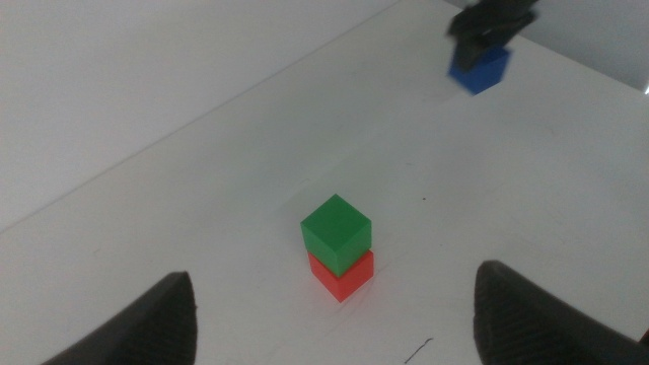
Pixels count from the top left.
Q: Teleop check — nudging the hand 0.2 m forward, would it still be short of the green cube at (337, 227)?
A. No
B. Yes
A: B
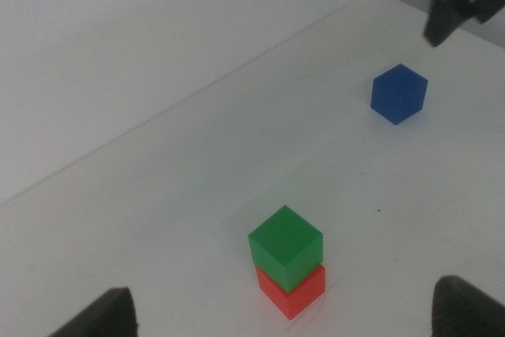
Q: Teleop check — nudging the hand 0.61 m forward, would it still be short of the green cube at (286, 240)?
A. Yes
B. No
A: B
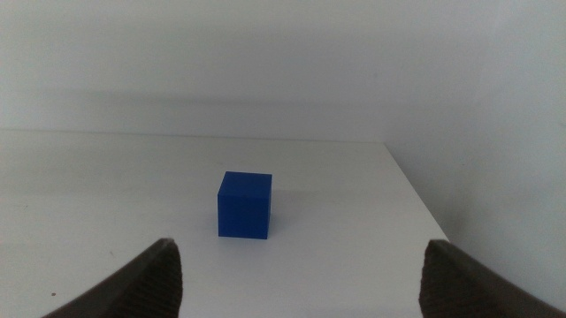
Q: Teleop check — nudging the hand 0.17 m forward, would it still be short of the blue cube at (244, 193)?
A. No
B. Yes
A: B
